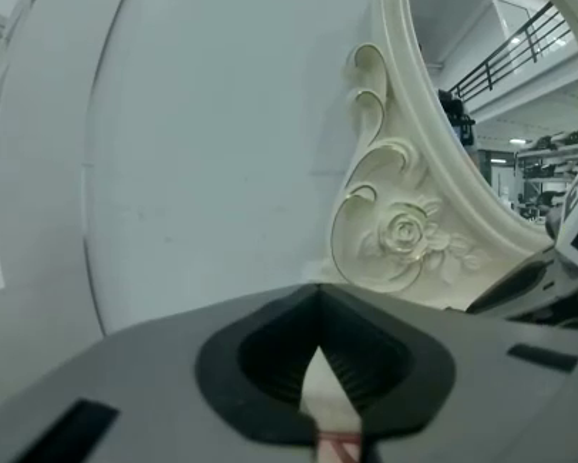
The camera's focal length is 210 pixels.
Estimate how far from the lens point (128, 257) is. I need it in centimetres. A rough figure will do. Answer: around 45 centimetres
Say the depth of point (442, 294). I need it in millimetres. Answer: around 231 millimetres
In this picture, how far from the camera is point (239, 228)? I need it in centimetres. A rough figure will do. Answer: around 34 centimetres
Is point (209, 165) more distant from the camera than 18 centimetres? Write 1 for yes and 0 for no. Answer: 1
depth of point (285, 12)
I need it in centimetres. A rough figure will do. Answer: around 24 centimetres
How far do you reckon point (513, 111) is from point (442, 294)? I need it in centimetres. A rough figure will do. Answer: around 30 centimetres
